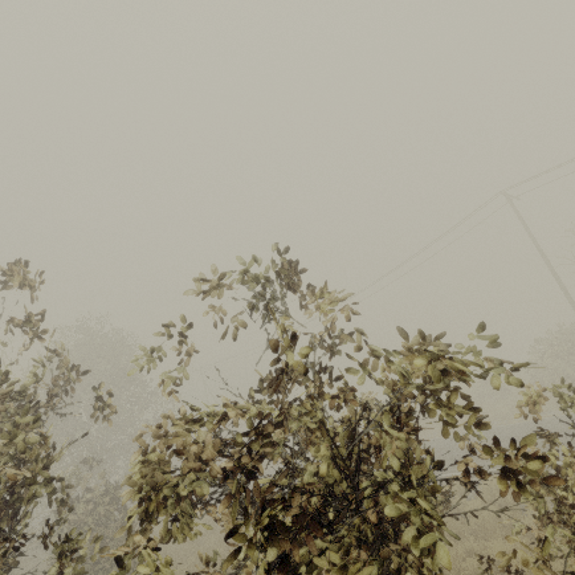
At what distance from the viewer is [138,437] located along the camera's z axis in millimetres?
3417

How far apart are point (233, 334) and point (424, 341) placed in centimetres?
135

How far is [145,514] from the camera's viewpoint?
3.24 m

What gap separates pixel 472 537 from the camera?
1162 centimetres

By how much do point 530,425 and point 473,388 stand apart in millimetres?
12010

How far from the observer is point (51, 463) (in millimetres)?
4428

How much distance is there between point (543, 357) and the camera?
26.8m

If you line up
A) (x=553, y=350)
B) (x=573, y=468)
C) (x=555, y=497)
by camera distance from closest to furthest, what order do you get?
1. (x=573, y=468)
2. (x=555, y=497)
3. (x=553, y=350)

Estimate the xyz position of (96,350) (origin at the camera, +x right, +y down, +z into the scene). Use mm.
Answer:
(-12710, 4149, 26792)

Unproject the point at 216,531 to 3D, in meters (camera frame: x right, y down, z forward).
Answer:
(-3.66, 11.95, 21.38)

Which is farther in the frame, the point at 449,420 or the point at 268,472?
the point at 268,472

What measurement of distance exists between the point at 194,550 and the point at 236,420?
18317 mm

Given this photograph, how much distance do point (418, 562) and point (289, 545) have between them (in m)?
0.88

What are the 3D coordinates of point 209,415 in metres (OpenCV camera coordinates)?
(-0.57, 0.91, 3.04)

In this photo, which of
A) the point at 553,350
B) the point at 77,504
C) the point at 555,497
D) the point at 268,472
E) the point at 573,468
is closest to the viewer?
the point at 573,468

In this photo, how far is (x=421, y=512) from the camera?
8.22ft

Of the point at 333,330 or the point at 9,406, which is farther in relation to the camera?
the point at 9,406

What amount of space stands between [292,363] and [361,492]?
1191 millimetres

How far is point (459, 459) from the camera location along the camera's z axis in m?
19.6

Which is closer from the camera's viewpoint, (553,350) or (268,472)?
(553,350)

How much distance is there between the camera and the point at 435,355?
7.85 feet

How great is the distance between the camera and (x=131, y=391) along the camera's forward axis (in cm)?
2675

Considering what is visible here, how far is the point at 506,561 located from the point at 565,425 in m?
19.9
